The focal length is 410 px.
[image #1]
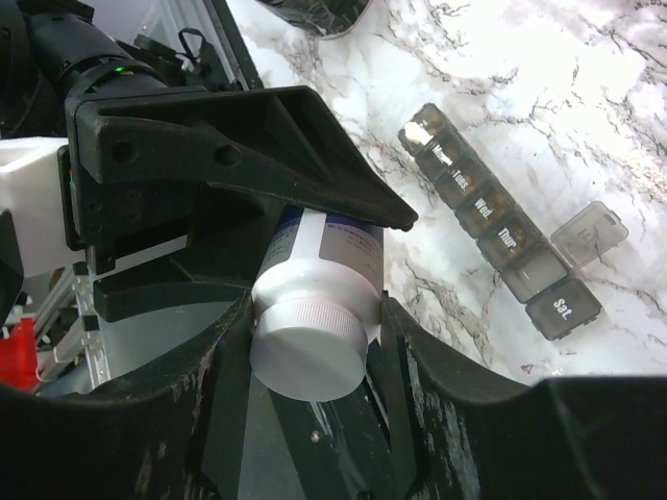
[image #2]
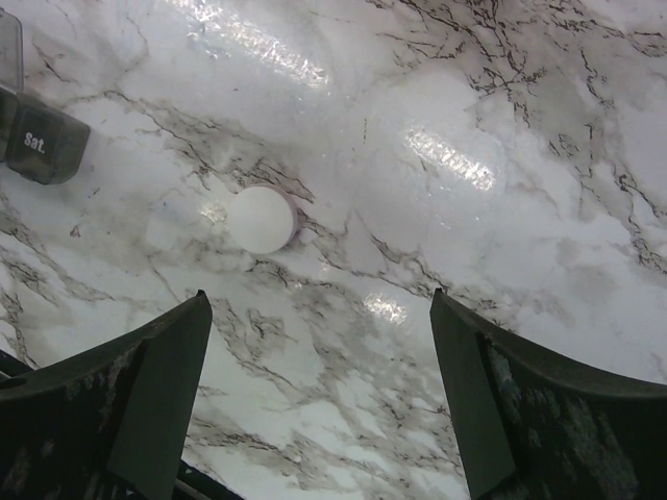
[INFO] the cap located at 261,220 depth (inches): 9
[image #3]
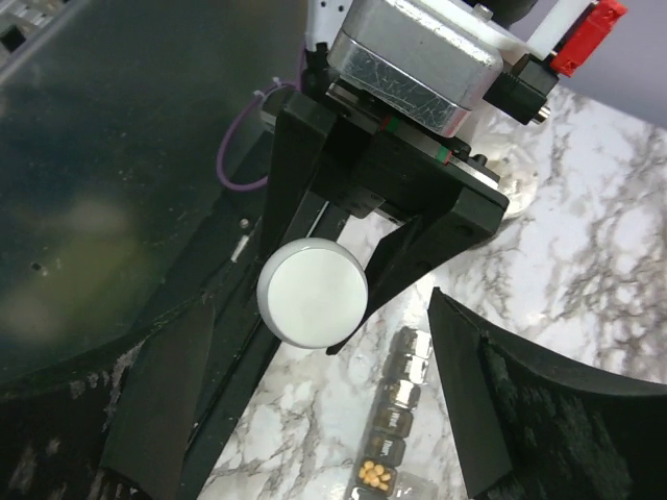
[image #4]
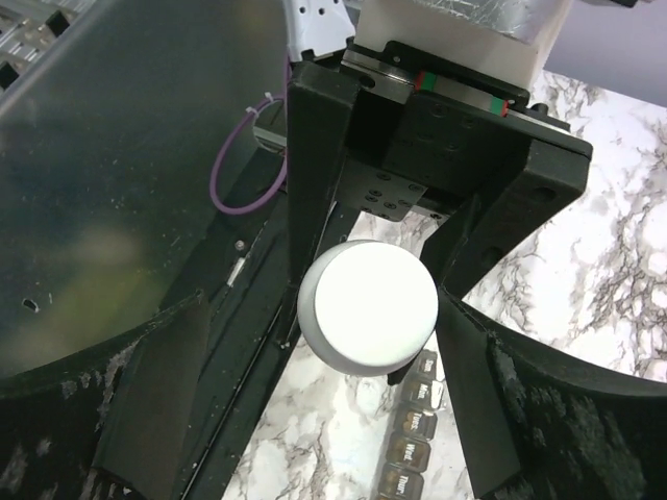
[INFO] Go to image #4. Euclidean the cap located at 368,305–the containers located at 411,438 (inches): 12
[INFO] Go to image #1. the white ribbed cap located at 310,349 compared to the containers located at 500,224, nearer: white ribbed cap
